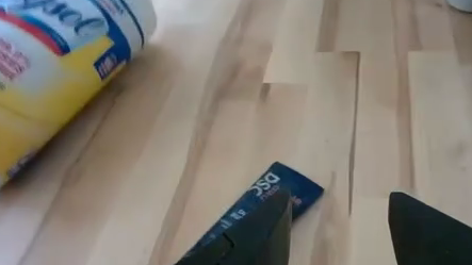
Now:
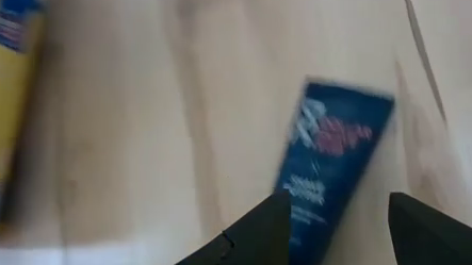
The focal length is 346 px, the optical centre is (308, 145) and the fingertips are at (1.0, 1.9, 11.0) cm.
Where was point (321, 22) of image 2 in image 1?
[298, 134]
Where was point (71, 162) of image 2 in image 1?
[90, 158]
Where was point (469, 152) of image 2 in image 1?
[357, 235]
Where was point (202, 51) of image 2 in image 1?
[218, 123]
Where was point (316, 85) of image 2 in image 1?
[280, 165]
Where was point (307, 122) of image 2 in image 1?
[263, 184]
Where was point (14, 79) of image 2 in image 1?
[89, 92]
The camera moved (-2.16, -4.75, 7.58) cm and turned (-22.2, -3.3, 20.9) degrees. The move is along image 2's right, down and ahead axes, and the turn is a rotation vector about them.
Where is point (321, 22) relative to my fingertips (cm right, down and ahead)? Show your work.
In image 1: (298, 134)
Lens distortion: small
Without the rotation = (298, 134) rotated by (22.2, 3.3, -20.9) degrees = (288, -5)
Disparity in x = 288 - 321 = -33 px
Pixels from centre = 288 - 308 = -20 px
Depth = (focal length * move right - pixels from centre * move ahead) / disparity = (346 * (-2.16) - (-20) * 7.58) / (-33) = (-747.36 - (-151.6)) / (-33) = -595.76 / (-33) = 18.1 cm
Right of the camera = (x - centre x) * depth / focal length = (321 - 308) * 18.1 / 346 = 0.7 cm
Down from the camera = (y - centre y) * depth / focal length = (22 - 145) * 18.1 / 346 = -6.4 cm
Offset = (right, down, depth) - fingertips = (0.7, -6.4, 18.1) - (1.0, 1.9, 11.0) = (-0.3, -8.3, 7.1) cm
Would closing now pinch that exact spot? no
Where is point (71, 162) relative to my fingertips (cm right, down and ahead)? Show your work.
In image 1: (90, 158)
Lens distortion: small
Without the rotation = (90, 158) rotated by (22.2, 3.3, -20.9) degrees = (108, 99)
Disparity in y = 99 - 162 = -63 px
Pixels from centre = 99 - 145 = -46 px
Depth = (focal length * move down - pixels from centre * move ahead) / disparity = (346 * (-4.75) - (-46) * 7.58) / (-63) = (-1643.5 - (-348.68)) / (-63) = -1294.82 / (-63) = 20.6 cm
Right of the camera ~ -14.3 cm
Down from the camera ~ 1.0 cm
Offset = (right, down, depth) - fingertips = (-14.3, 1.0, 20.6) - (1.0, 1.9, 11.0) = (-15.3, -0.9, 9.6) cm
Would closing now pinch that exact spot? no
